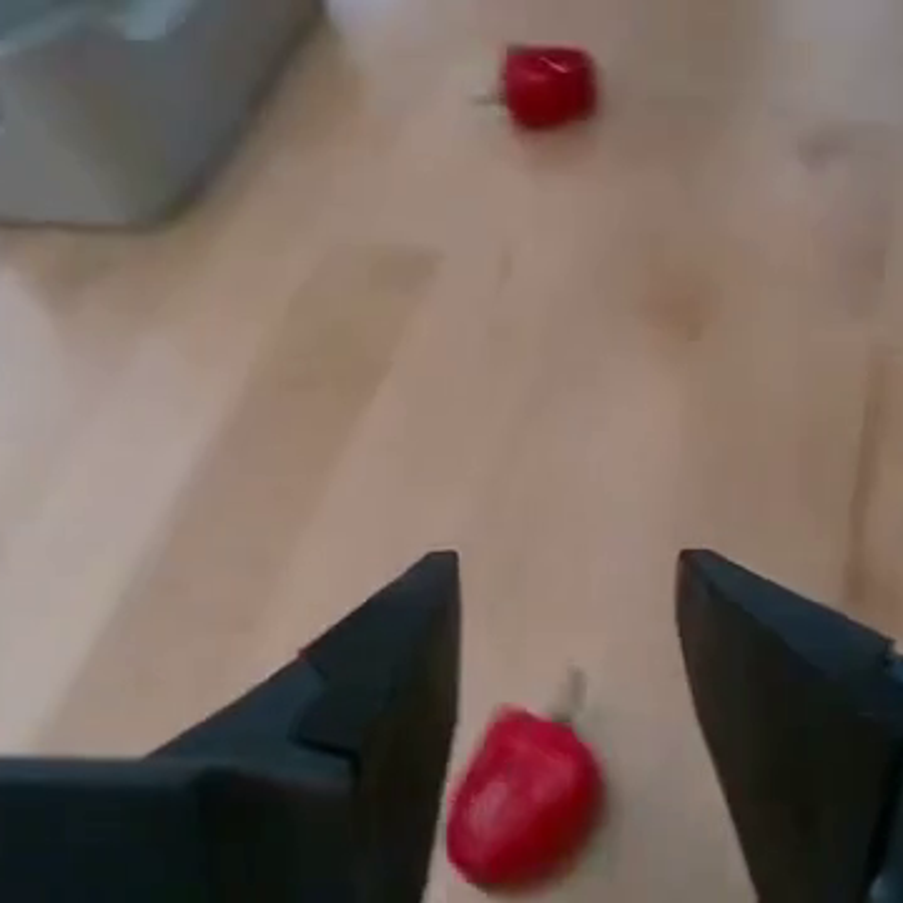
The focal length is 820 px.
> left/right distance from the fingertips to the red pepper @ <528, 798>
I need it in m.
0.003 m to the left
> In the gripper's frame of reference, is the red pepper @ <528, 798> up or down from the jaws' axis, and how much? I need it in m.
0.061 m down
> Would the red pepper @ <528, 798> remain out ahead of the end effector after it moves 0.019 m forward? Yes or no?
Yes
